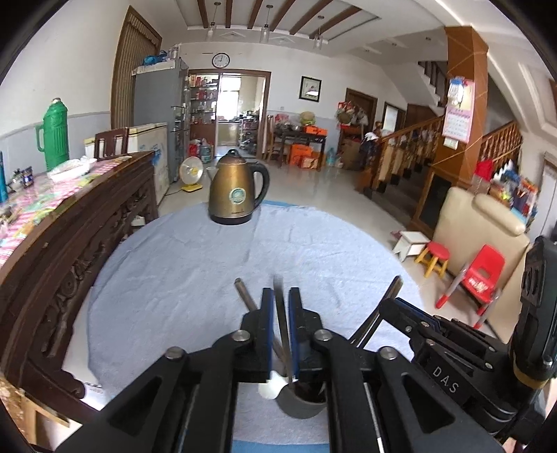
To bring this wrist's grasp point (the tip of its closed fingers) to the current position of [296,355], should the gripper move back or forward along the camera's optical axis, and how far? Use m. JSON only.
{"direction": "back", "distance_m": 0.059}

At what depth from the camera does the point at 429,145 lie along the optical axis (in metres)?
2.848

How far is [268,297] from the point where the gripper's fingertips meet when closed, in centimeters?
2.5

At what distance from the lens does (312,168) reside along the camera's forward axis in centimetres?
416.6

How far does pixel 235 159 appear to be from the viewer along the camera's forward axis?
622 mm

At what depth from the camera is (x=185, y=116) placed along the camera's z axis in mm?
2926

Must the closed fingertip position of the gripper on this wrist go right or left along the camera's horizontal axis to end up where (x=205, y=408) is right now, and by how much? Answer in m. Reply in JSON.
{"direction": "left", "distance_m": 0.020}

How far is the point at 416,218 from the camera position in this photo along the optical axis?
6.900ft

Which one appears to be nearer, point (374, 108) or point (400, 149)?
point (400, 149)

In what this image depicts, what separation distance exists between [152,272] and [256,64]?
471.0 centimetres

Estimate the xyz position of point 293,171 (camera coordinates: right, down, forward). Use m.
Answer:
(0.296, -1.236, 3.798)

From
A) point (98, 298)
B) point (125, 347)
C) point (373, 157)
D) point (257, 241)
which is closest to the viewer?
point (125, 347)

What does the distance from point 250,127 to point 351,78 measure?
108.77 inches

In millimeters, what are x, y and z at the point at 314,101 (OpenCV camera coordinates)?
(823, -3089, 4041)

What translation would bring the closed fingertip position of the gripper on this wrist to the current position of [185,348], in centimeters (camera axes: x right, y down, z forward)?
(-15.7, 15.1, 17.5)

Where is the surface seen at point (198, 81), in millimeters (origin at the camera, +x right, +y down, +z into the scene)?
(-1632, -3256, 3317)

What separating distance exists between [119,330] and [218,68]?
4785mm

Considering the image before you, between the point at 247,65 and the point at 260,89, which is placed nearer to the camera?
the point at 247,65

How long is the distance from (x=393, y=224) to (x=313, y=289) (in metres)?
2.338

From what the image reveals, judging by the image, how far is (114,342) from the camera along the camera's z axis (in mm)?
271

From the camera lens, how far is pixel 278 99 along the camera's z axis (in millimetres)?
3895

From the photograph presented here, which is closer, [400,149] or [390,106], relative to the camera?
[400,149]

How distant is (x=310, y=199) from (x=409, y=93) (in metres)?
4.620

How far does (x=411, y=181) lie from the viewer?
110.72 inches

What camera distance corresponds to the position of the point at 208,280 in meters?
0.453

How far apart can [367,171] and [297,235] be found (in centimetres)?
301.6

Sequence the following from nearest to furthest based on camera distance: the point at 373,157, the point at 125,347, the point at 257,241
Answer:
the point at 125,347, the point at 257,241, the point at 373,157
